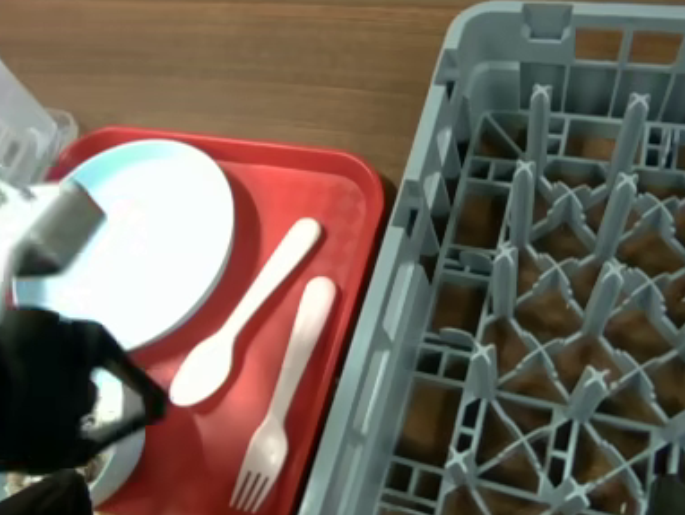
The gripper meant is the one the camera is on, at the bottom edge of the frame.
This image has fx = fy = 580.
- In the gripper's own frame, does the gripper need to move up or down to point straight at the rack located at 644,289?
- It's down in the gripper's frame.
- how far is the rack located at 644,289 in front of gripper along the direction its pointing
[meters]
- Something like 0.229 m.
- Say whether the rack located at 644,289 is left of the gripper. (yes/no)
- no
